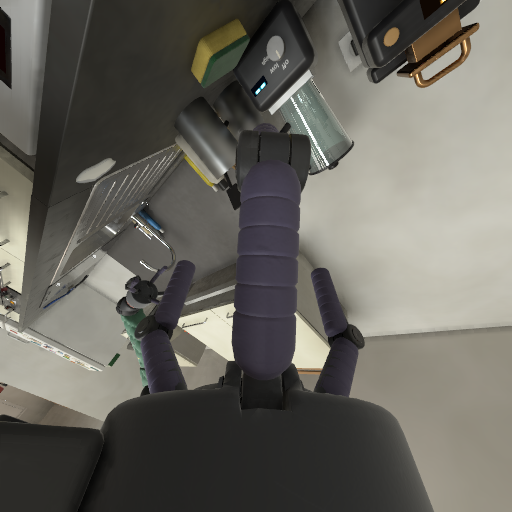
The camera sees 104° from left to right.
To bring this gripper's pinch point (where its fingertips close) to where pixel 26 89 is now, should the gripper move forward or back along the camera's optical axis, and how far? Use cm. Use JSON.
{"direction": "forward", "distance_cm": 12.4}

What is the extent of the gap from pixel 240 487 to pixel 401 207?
3.331 ft

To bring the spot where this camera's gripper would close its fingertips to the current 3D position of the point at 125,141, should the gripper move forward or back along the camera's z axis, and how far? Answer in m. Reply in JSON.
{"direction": "forward", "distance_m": 0.249}

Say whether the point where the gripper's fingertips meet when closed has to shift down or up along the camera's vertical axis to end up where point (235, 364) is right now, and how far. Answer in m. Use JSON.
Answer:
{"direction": "down", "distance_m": 0.035}

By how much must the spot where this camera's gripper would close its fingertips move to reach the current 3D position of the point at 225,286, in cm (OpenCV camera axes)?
(-17.0, 18.1, 97.4)

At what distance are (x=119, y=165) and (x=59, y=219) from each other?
179mm

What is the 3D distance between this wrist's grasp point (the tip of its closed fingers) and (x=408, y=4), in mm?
390

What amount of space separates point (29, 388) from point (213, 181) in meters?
3.317

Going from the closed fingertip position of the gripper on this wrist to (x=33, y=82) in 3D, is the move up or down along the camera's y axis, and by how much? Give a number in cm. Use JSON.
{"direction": "up", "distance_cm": 20.5}

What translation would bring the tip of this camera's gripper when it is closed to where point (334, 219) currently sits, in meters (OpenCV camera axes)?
(0.368, -0.160, 0.801)

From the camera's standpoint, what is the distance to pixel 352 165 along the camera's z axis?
764 mm

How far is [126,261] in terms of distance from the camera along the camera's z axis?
1.730 m

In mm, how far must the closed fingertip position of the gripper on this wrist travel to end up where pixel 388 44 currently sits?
369

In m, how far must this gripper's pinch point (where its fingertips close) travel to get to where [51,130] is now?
0.320

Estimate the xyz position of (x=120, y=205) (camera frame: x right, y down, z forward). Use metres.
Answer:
(-0.524, -0.195, 0.769)

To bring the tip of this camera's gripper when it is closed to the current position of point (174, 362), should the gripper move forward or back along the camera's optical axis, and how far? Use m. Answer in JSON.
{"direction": "back", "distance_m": 0.038}

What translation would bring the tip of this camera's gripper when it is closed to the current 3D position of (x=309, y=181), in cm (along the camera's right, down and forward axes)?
(22.8, -30.7, 71.9)

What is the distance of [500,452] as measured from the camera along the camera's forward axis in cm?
81.8

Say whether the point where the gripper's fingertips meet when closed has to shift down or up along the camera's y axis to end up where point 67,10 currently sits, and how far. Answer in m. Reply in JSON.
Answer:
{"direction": "up", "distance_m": 0.194}

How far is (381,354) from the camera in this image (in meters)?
1.335
